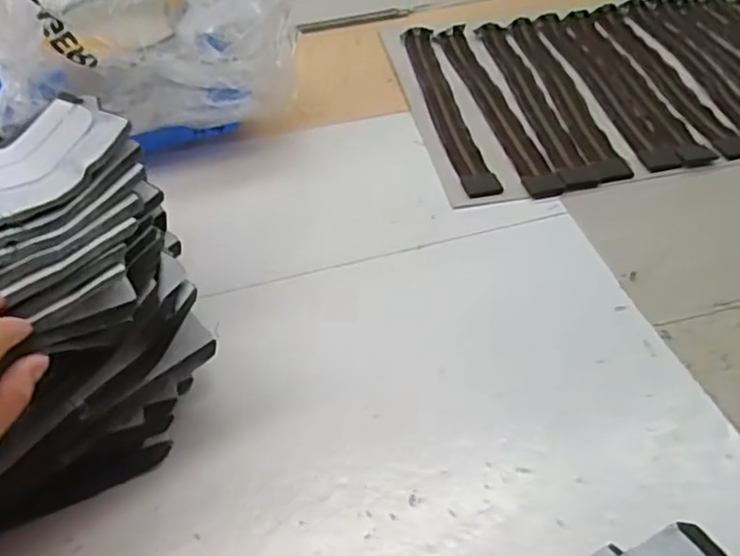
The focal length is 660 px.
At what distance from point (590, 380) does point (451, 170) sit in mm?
259

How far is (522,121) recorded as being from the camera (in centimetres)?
69.3

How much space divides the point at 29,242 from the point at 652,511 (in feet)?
1.362

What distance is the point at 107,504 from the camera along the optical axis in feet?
1.365

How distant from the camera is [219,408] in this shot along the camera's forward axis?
1.527 feet

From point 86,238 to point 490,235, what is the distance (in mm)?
329

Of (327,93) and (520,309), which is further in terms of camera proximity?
(327,93)

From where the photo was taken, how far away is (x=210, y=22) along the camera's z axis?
60.3 cm

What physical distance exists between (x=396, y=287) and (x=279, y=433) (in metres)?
0.158

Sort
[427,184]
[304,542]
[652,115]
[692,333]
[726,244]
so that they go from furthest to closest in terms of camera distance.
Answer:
[652,115], [427,184], [726,244], [692,333], [304,542]

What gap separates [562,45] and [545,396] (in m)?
0.503

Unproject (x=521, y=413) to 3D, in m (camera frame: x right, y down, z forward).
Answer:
(0.106, 0.094, 0.458)

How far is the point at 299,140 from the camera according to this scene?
680 mm

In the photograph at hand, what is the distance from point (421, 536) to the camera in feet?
1.292

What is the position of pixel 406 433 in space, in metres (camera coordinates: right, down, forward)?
(0.025, 0.107, 0.453)

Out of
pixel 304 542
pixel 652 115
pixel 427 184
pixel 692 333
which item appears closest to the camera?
pixel 304 542

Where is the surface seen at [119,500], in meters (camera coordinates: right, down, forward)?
(-0.158, 0.141, 0.417)

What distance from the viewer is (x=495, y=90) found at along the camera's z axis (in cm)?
73.1

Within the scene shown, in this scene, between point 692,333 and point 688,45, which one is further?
point 688,45

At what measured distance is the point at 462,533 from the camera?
39.4 cm

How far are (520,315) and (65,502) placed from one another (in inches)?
13.55

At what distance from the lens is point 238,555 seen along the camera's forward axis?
390 mm

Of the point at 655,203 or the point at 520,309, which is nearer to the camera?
the point at 520,309
